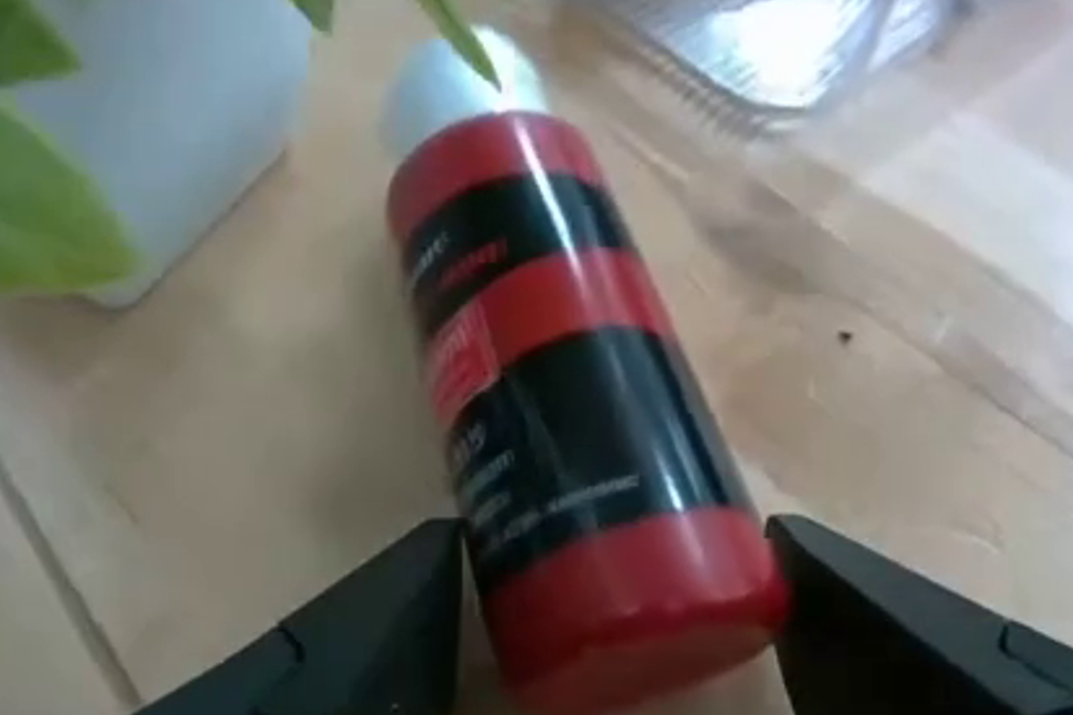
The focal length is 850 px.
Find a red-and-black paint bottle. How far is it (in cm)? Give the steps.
Pixel: (570, 399)
Endpoints: (434, 406), (671, 327)
Size in the image = √((671 - 434)² + (406 - 327)²) = 250 px
Actual size ≈ 3.1 cm
Depth = focal length × actual size / size in the image = 850 × 3.1 / 250 = 10.5 cm
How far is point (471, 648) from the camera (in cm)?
11.3
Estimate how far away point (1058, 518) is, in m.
0.123
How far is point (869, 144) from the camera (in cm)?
16.1
